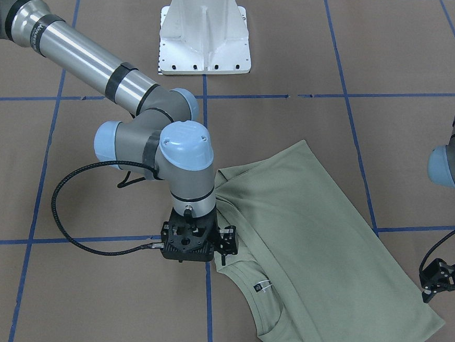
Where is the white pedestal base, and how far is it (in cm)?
(198, 35), 98.4 cm
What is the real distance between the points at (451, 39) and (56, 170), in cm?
122.5
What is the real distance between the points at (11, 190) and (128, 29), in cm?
58.1
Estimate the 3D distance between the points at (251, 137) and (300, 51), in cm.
34.7
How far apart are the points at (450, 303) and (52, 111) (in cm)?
107.8
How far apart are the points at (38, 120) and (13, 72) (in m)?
0.190
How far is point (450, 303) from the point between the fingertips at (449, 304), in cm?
14.2
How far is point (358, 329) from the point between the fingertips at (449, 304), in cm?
17.9
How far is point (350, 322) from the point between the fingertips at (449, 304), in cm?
18.9
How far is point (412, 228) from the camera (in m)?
0.863
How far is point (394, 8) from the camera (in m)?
1.185
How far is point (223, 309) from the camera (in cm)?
76.8
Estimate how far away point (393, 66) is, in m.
1.075
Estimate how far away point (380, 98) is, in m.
1.021
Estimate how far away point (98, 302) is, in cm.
76.1
